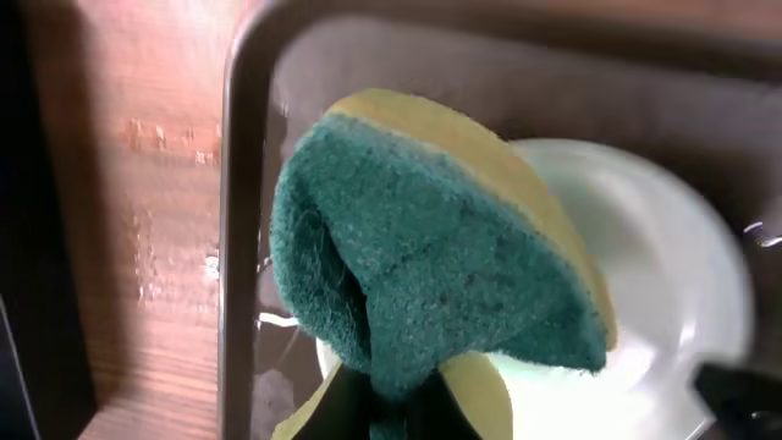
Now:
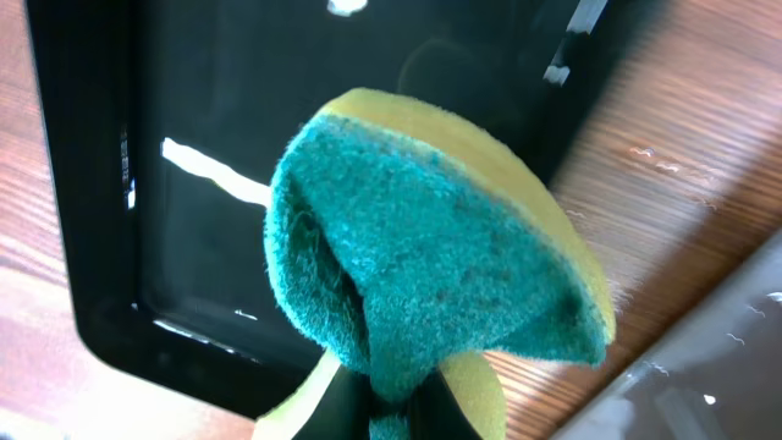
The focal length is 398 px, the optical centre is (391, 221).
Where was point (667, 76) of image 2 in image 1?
[114, 65]
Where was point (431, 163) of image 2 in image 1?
moved
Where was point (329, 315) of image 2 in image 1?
moved
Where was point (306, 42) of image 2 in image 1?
out of view
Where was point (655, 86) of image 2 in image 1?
[112, 75]
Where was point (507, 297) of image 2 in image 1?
moved
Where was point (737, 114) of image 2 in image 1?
[177, 79]
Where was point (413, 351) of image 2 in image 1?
moved
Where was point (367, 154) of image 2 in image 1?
moved
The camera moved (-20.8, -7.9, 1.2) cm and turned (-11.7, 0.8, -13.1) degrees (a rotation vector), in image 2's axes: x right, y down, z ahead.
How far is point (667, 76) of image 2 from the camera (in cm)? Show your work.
Same point in image 1: (114, 65)
Lens distortion: small
Corrected for the turn = (114, 65) rotated by (11.7, -0.8, 13.1) degrees = (127, -112)
Shift in x = 127 - 667 = -540 px
Pixels from centre = 127 - 391 = -264 px
Depth = (focal length * move right - pixels from centre * move ahead) / shift = (398 * (-20.8) - (-264) * 1.2) / (-540) = (-8278.4 - (-316.8)) / (-540) = -7961.6 / (-540) = 14.7 cm
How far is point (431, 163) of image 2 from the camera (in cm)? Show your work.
Same point in image 1: it moved, so can't triangulate
Estimated depth: about 6.4 cm
